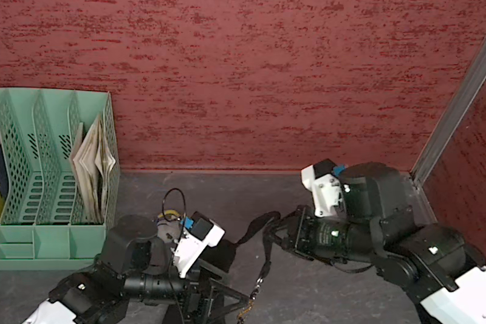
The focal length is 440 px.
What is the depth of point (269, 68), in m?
1.01
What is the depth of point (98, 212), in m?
1.06
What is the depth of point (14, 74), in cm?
103.0
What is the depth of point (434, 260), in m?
0.47
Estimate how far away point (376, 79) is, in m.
1.04
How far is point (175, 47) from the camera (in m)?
0.97
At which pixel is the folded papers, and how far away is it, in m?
(93, 160), 0.939 m
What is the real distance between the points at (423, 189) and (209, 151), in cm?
62.9
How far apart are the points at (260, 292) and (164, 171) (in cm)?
62.3
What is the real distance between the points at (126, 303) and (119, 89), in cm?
64.0
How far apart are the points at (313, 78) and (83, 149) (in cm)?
55.6
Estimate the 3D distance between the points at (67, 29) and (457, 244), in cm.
83.9
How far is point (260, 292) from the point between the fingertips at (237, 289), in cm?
5.9
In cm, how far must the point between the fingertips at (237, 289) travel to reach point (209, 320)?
8.7
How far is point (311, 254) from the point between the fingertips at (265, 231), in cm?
10.3
